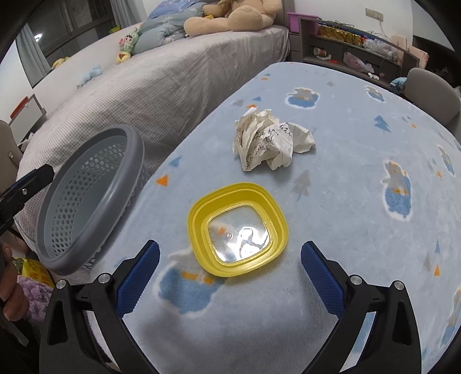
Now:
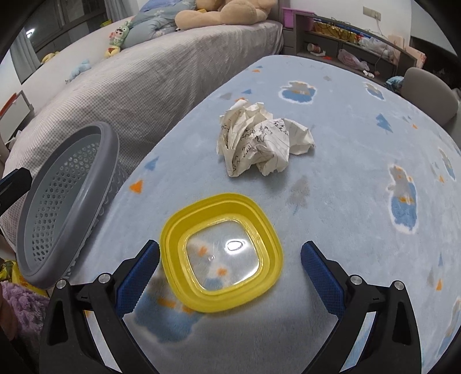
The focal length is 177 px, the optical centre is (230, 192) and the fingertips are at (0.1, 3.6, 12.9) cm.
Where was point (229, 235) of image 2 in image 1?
[245, 217]
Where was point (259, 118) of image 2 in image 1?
[268, 122]
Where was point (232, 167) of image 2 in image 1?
[246, 163]
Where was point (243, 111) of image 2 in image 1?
[254, 117]
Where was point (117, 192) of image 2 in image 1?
[144, 186]
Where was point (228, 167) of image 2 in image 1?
[243, 163]
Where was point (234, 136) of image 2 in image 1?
[248, 137]
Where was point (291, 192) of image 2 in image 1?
[295, 183]
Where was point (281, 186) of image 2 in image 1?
[287, 179]
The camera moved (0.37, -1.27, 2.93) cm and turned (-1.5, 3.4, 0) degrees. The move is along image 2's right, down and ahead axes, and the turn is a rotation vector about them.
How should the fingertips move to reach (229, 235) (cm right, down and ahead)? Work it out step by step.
Match in image 1: (245, 217)
Lens distortion: small
Without the rotation = (245, 217) rotated by (1.5, -3.4, 0) degrees = (234, 212)
Disparity in y = 212 − 235 = -23 px
Pixels from centre = 212 − 192 = 20 px
Depth = (focal length × move down − pixels from centre × move ahead) ÷ disparity = (177 × (-1.27) − 20 × 2.93) ÷ (-23) = (-224.79 − 58.6) ÷ (-23) = -283.39 ÷ (-23) = 12.3 cm
Right of the camera = (x − centre x) × depth ÷ focal length = (229 − 230) × 12.3 ÷ 177 = -0.1 cm
Down from the camera = (y − centre y) × depth ÷ focal length = (235 − 192) × 12.3 ÷ 177 = 3.0 cm
Offset = (right, down, depth) − fingertips = (-0.1, 3.0, 12.3) − (0.1, 3.6, 12.9) = (-0.2, -0.6, -0.6) cm
Between the fingers? yes
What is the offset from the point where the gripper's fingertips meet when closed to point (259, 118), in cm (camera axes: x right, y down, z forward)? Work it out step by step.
Match in image 1: (268, 122)
Lens distortion: small
Without the rotation = (268, 122) rotated by (1.5, -3.4, 0) degrees = (257, 117)
Disparity in x = 257 − 259 = -2 px, too small to triangulate
Estimated depth ≈ 13.6 cm
Right of the camera ≈ 2.4 cm
Down from the camera ≈ -6.1 cm
Offset = (right, down, depth) − fingertips = (2.4, -6.1, 13.6) − (0.1, 3.6, 12.9) = (2.3, -9.7, 0.7) cm
Between the fingers? no
